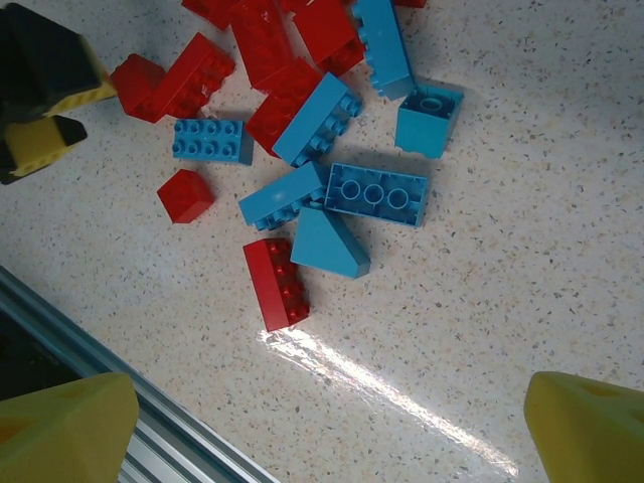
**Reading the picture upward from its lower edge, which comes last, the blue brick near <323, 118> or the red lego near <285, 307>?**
the blue brick

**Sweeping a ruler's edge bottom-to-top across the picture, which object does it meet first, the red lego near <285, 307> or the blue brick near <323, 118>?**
the red lego

